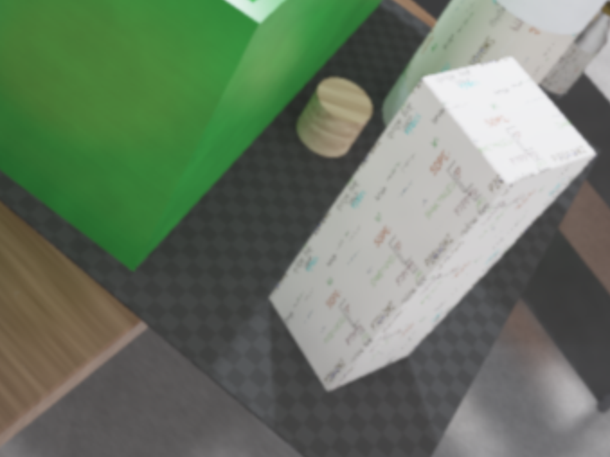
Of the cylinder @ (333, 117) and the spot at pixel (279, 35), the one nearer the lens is the spot at pixel (279, 35).
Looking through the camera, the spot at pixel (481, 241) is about fifty-six centimetres away.
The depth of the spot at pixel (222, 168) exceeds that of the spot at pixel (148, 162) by twelve centimetres.
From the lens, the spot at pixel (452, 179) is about fifty-two centimetres away.
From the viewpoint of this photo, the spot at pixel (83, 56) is fifty-five centimetres away.
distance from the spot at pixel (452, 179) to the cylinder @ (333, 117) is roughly twenty-three centimetres
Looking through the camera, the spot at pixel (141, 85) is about fifty-four centimetres away.
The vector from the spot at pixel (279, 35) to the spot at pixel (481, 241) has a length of sixteen centimetres.
